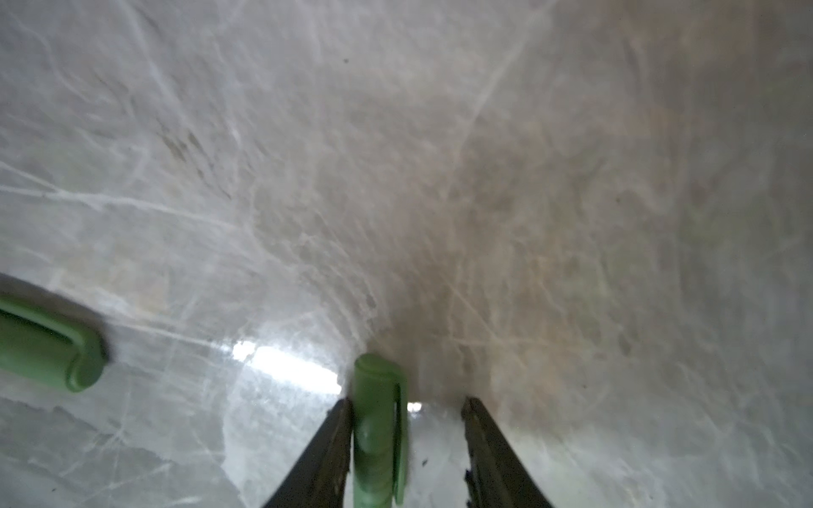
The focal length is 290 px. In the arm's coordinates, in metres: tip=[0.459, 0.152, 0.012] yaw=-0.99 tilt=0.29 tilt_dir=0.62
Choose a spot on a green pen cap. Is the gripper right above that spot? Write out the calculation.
Green pen cap: pixel (379, 423)
Going straight down, the gripper lands at: (406, 415)
Gap right in the picture ≈ -0.009 m
Gap up in the picture ≈ 0.001 m
Picture right, in the arm's axes = (cos(yaw), sin(yaw)) = (cos(-0.99), sin(-0.99)) = (0.549, -0.836)
Picture up, in the arm's axes = (-sin(yaw), cos(yaw)) = (0.836, 0.549)
Move = gap right × picture right + gap up × picture up = -0.009 × (0.549, -0.836) + 0.001 × (0.836, 0.549) = (-0.004, 0.008) m
Goal = tip + move = (0.459, 0.152) + (-0.004, 0.008) = (0.455, 0.160) m
Distance to move = √((-0.004)² + 0.008²) = 0.009 m
Lined up (within 0.02 m)? 0.009 < 0.02, so yes
